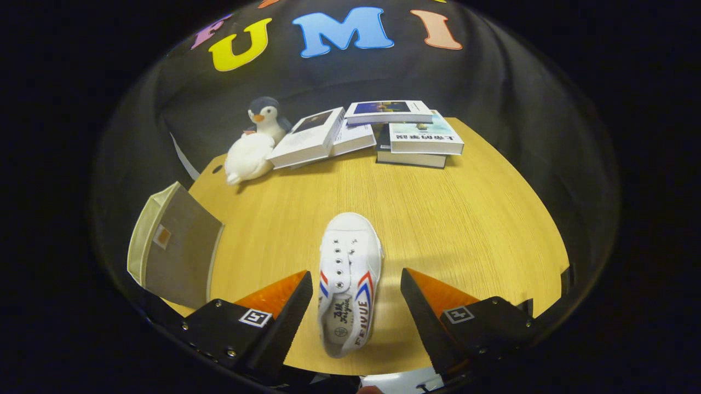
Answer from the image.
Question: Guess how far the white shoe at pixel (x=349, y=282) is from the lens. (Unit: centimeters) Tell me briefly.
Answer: The depth of the white shoe at pixel (x=349, y=282) is 19.1 cm.

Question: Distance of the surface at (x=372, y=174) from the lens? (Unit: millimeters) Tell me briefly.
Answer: The distance from the camera to the surface at (x=372, y=174) is 382 mm.

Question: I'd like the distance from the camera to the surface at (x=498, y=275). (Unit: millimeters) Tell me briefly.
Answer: From the lens, the surface at (x=498, y=275) is about 187 mm away.

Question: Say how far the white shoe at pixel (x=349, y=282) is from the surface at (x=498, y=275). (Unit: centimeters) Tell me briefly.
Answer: distance from the white shoe at pixel (x=349, y=282) to the surface at (x=498, y=275) is roughly 22.6 cm

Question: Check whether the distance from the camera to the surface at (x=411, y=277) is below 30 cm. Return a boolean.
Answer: True

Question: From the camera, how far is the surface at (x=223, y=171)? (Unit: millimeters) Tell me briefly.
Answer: The camera sees the surface at (x=223, y=171) at a depth of 566 mm.

